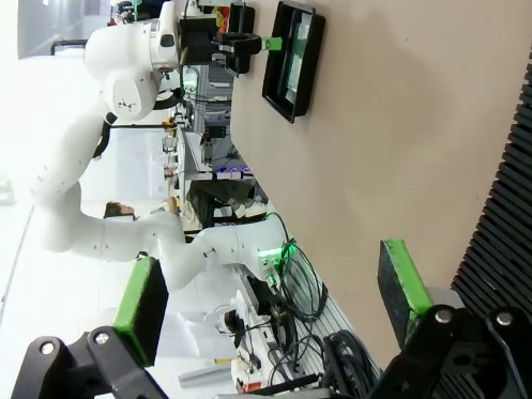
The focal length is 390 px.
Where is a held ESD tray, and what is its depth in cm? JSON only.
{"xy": [313, 52], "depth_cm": 59.3}
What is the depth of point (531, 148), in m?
0.24
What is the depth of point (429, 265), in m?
0.37
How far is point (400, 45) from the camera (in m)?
0.41
